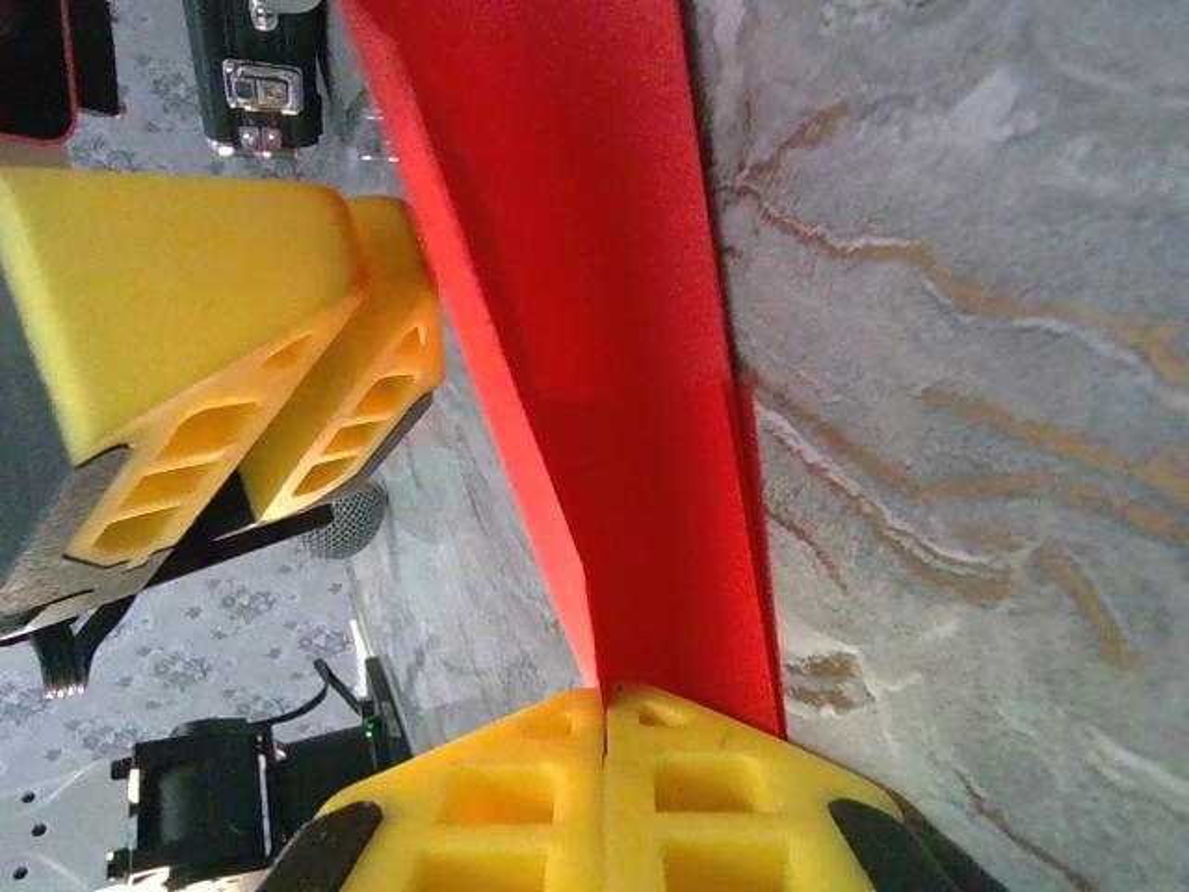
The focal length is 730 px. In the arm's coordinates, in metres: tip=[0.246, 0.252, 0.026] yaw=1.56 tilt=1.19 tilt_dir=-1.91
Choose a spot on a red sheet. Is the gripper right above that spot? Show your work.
Red sheet: at (543, 134)
Going straight down, the gripper lands at: (696, 700)
Offset right in the image ≈ -0.010 m
Offset up in the image ≈ 0.075 m
Image right, in the arm's axes = (cos(yaw), sin(yaw)) = (cos(1.56), sin(1.56)) = (0.011, 1.000)
Image up, in the arm's axes = (-sin(yaw), cos(yaw)) = (-1.000, 0.011)
Move = offset right * image right + offset up * image up = -0.010 * (0.011, 1.000) + 0.075 * (-1.000, 0.011) = (-0.075, -0.009) m
Goal = tip + move = (0.246, 0.252) + (-0.075, -0.009) = (0.171, 0.243) m
Length of the move = sqrt((-0.075)^2 + (-0.009)^2) = 0.076 m
Lined up (within 0.02 m)? 0.076 >= 0.02, so no
